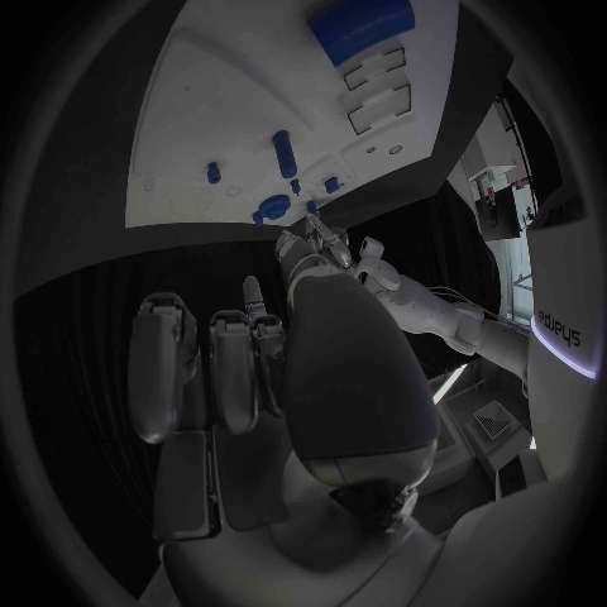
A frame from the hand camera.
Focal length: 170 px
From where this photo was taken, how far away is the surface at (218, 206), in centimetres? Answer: 23.5
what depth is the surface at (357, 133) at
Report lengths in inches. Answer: 5.8
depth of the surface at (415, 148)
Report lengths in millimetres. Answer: 213
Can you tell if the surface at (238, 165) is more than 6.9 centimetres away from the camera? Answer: yes
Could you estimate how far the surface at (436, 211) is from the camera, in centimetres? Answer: 103.0
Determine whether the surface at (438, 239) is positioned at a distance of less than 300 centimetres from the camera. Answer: yes
